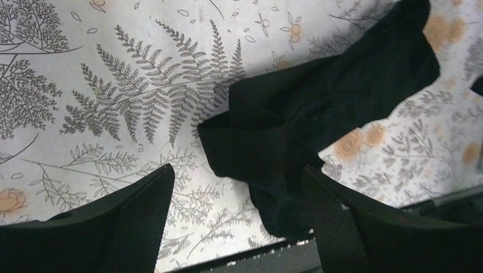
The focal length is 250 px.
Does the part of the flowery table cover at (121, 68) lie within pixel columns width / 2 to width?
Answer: no
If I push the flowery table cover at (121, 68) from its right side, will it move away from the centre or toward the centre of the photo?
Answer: away from the centre
